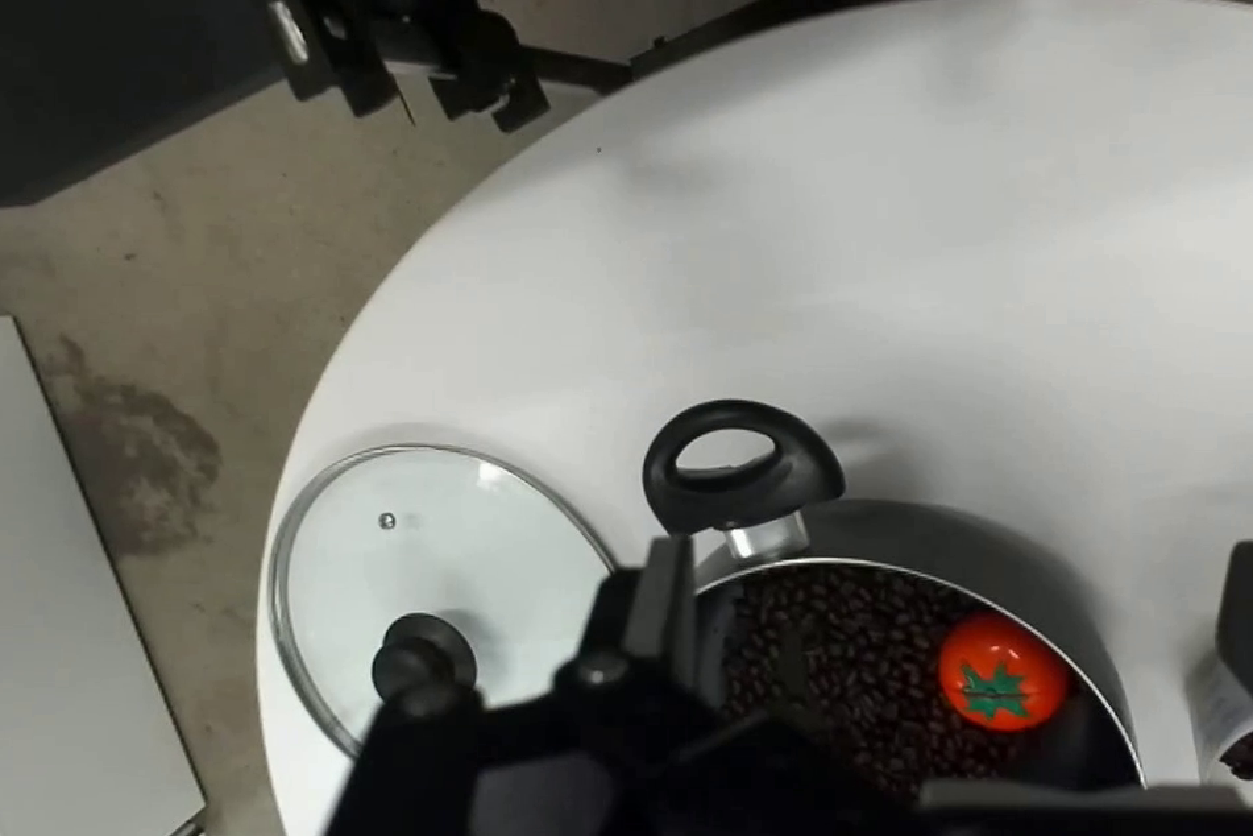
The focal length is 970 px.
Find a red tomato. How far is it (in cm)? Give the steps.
Position in the image: (1003, 673)
Opposite edges: (945, 638), (1051, 719)
Apparent size = sqrt((1051 - 945)^2 + (719 - 638)^2) = 133 px
True size: about 6.2 cm
Distance = focal length * true size / apparent size = 970 * 6.2 / 133 = 45.2 cm
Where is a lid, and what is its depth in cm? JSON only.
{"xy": [449, 553], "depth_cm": 58.3}
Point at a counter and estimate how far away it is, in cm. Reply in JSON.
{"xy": [1049, 211], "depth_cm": 43.1}
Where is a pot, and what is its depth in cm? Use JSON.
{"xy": [996, 567], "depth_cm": 42.5}
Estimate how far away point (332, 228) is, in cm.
146.6
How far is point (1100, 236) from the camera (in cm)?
43.0
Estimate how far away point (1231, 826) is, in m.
0.094
